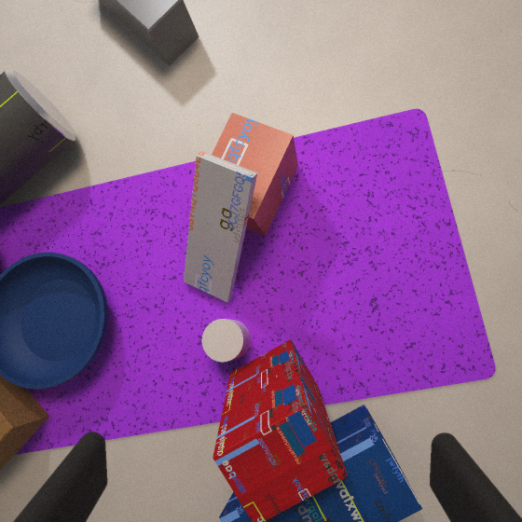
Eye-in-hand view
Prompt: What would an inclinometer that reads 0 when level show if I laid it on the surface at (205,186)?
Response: around 45°

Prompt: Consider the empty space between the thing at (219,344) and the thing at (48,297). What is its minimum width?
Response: around 8.3 cm

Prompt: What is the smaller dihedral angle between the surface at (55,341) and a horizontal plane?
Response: around 0°

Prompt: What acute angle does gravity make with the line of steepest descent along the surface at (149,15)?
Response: around 90°

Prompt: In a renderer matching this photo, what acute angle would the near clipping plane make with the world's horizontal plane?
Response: around 13°

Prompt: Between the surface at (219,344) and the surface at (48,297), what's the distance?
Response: around 17.0 cm

